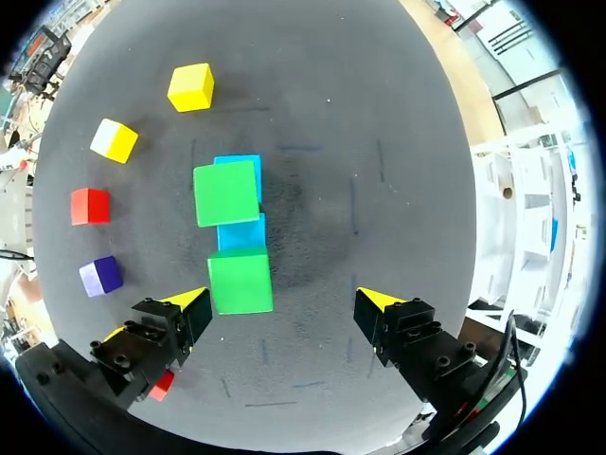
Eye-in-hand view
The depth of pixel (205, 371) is 5.7 inches.
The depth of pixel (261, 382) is 6.0 inches.
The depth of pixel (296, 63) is 6.0 inches.
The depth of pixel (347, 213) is 6.3 inches.
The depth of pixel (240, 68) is 5.7 inches.
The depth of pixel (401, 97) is 6.7 inches.
